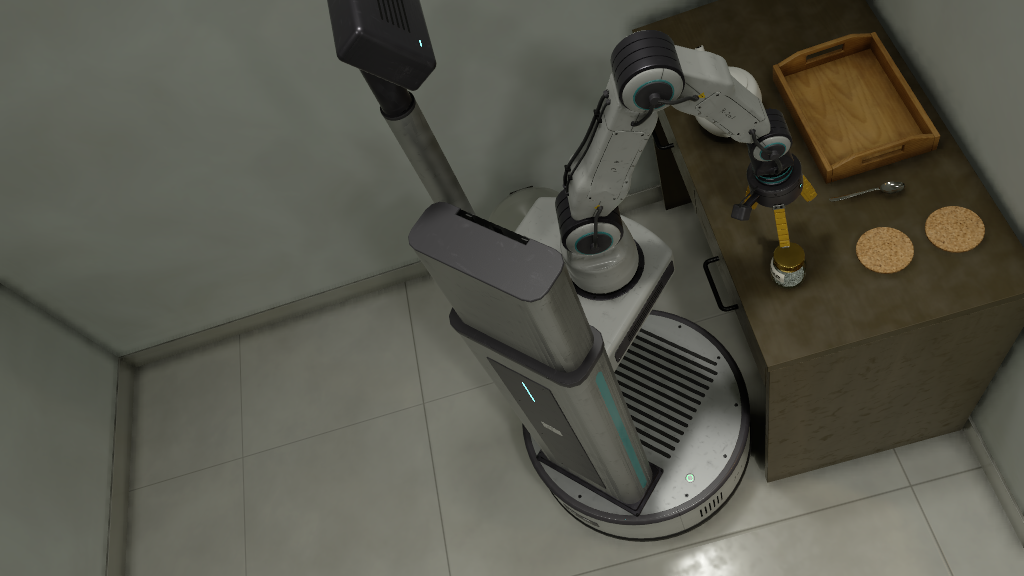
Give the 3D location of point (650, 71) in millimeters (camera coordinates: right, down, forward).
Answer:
(183, -286, 1110)

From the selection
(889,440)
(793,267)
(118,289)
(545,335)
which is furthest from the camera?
(118,289)

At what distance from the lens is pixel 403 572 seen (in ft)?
7.536

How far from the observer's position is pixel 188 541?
250.8cm

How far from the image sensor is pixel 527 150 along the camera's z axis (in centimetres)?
234.7

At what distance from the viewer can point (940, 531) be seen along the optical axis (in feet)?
6.603

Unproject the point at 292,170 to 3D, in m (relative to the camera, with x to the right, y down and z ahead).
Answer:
(-0.583, -0.312, 2.229)

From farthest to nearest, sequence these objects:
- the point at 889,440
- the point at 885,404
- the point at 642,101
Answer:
the point at 889,440
the point at 885,404
the point at 642,101

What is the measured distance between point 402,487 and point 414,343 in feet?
1.503

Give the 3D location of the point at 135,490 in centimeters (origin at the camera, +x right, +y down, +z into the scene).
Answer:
(-118.5, 63.7, 264.1)

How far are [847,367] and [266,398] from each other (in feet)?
5.901

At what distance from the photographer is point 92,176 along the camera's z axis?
210.6cm

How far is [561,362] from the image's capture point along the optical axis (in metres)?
1.306

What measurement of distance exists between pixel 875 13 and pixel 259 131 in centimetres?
147.2

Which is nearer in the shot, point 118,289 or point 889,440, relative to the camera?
point 889,440

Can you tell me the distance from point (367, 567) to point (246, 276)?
94.5 centimetres

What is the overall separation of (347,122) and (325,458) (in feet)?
3.365

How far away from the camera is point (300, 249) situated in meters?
2.521

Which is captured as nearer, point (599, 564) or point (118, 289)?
point (599, 564)

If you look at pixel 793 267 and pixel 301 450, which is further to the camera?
pixel 301 450

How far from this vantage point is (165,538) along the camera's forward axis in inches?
99.71

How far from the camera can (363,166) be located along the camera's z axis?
227.0cm

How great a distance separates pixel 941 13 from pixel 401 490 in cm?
178.1
